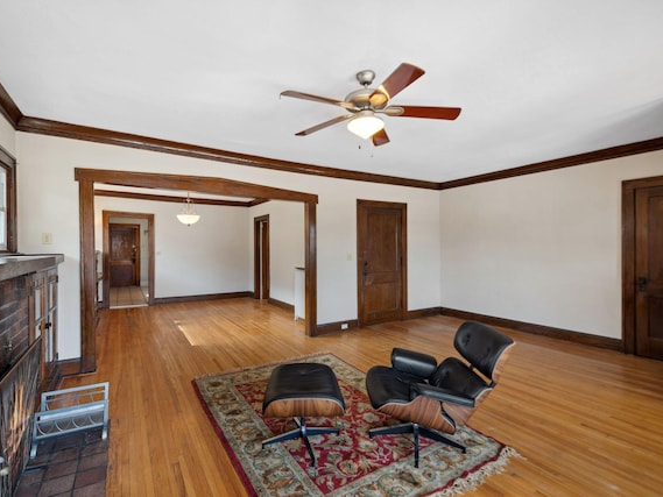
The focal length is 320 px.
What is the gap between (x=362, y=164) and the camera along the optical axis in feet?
16.4

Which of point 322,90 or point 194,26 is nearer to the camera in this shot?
point 194,26

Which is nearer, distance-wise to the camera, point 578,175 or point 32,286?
point 32,286

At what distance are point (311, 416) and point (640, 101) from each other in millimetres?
3771

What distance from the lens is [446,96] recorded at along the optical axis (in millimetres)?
2704

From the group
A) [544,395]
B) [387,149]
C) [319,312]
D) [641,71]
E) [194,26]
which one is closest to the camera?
[194,26]

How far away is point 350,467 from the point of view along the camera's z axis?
2.05 metres

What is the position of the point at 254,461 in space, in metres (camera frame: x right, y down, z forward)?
(-0.50, 1.38, 2.08)

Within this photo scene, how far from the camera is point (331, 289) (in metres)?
5.24

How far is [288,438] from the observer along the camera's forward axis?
2.24 metres

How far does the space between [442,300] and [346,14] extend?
5.78m

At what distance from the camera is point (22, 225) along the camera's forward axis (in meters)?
3.13

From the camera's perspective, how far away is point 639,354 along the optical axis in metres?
4.15

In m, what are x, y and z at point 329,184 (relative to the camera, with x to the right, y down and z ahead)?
(-0.05, -1.03, 5.21)

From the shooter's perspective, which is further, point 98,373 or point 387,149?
point 387,149

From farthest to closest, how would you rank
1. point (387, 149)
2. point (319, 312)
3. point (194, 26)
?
point (319, 312) > point (387, 149) > point (194, 26)

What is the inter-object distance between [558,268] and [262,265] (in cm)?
589

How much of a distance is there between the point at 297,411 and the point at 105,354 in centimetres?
328

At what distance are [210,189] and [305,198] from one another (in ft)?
4.67

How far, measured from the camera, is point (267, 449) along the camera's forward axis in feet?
7.22

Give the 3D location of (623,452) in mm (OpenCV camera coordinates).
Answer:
(1949, 1364, 2254)

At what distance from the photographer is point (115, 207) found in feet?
22.8

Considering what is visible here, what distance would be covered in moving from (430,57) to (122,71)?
2151mm
